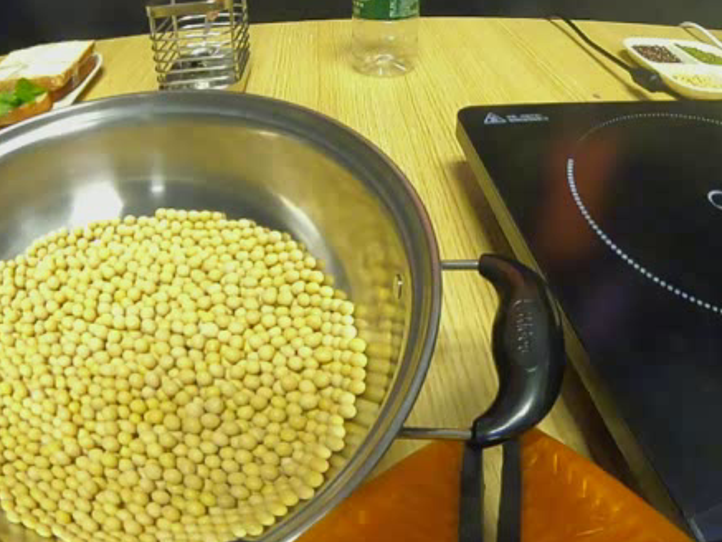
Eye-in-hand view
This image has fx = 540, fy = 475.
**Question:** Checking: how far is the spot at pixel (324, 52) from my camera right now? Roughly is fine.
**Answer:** 509 millimetres

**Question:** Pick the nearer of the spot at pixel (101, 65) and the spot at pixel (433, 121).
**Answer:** the spot at pixel (433, 121)

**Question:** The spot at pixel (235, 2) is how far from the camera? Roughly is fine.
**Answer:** 361 millimetres

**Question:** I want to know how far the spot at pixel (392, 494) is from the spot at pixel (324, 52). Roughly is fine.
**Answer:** 509 millimetres

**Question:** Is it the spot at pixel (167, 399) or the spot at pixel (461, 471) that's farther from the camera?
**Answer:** the spot at pixel (167, 399)

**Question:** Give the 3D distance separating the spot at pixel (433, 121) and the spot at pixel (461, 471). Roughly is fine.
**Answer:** 339 millimetres

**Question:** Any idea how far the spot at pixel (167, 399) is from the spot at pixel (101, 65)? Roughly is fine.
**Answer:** 480 millimetres

